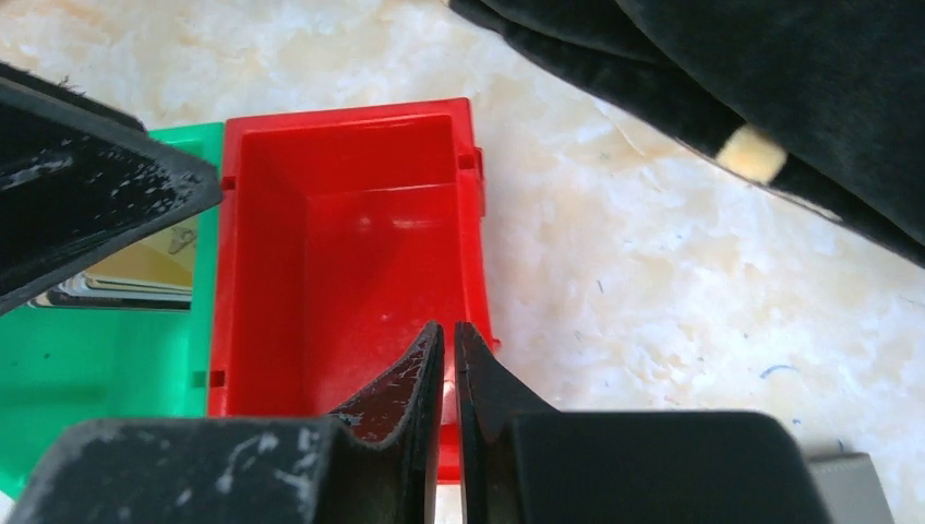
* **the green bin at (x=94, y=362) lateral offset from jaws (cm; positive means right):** -21
